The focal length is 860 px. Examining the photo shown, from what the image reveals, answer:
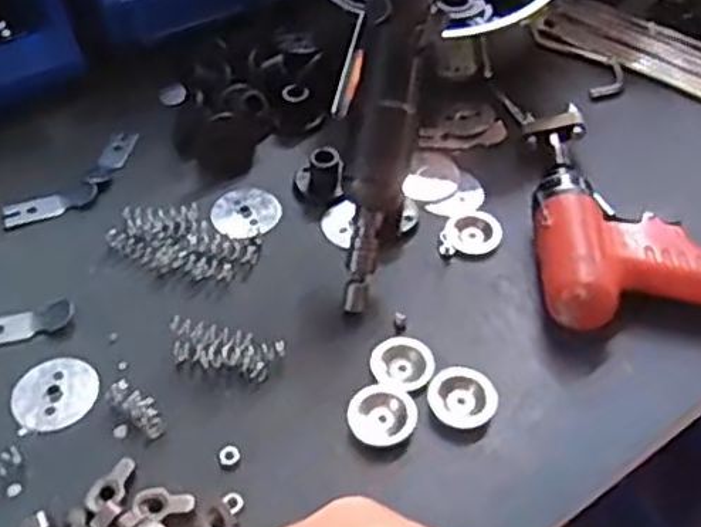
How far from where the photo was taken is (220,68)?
64.8cm

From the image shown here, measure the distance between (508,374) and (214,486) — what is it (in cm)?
17.2

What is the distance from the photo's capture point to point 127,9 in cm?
62.9

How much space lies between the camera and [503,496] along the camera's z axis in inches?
18.08

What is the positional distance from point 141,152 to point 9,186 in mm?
94

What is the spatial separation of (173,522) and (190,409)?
0.068m

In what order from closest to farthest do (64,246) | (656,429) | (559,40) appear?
(656,429) → (64,246) → (559,40)

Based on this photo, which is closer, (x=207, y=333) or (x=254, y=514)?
(x=254, y=514)

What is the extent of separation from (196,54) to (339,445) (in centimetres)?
33.4

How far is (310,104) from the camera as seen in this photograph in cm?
63.9

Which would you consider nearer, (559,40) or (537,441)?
(537,441)

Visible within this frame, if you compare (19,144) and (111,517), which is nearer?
(111,517)

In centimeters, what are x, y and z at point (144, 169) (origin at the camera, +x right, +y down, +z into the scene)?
(-14.9, -6.8, 61.5)

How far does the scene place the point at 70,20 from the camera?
2.133ft

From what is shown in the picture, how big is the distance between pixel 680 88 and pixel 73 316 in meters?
0.483

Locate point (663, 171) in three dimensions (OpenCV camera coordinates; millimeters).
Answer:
(229, -68, 626)

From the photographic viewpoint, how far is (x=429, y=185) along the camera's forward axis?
1.994 feet

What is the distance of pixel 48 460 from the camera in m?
0.464

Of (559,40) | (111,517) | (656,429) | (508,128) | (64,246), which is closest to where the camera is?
(111,517)

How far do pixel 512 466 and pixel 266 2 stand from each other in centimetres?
40.5

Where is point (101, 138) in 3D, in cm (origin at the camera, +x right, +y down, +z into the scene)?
(-18.8, -9.5, 64.1)

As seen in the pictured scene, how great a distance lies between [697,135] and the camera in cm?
61.9

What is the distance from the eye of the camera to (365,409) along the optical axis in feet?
1.548
